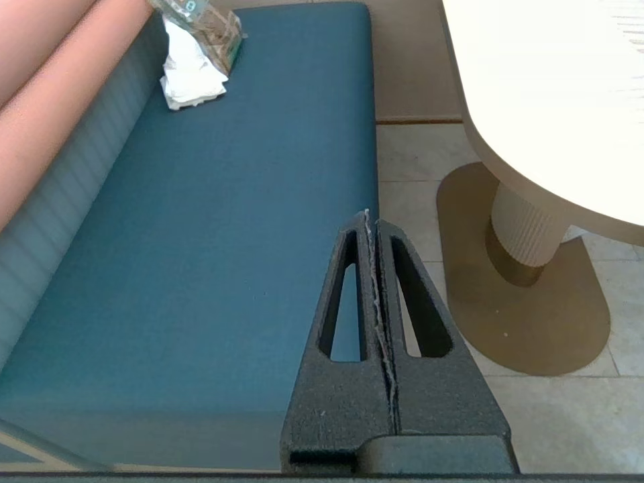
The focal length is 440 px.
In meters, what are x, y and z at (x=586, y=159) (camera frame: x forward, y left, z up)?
(0.339, -0.206, 0.063)

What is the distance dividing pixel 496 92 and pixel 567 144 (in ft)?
0.281

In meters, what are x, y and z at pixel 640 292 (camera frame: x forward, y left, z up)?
(1.031, -0.760, -0.121)

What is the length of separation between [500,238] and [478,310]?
0.173 m

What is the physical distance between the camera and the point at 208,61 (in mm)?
956

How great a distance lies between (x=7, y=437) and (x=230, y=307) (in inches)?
12.88

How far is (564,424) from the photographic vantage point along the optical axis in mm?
862

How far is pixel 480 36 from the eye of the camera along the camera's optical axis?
0.472 m

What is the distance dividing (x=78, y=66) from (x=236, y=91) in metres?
0.336

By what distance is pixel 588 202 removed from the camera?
30.9cm

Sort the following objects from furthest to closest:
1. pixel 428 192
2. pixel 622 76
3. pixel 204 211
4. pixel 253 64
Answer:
pixel 428 192 > pixel 253 64 > pixel 204 211 > pixel 622 76

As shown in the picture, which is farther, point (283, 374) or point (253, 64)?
point (253, 64)

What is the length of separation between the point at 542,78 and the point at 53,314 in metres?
0.651

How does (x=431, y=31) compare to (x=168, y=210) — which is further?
(x=431, y=31)

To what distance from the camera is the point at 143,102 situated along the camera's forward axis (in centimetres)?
90.6

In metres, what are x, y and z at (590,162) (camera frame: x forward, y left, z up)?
(0.337, -0.208, 0.061)

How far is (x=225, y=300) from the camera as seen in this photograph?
0.586 metres

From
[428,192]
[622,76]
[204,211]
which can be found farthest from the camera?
[428,192]

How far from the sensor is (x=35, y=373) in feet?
1.771

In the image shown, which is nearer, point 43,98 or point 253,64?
point 43,98

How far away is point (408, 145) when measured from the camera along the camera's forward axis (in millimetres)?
1381

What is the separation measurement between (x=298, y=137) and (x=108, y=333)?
453mm

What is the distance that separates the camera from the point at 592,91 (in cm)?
40.0
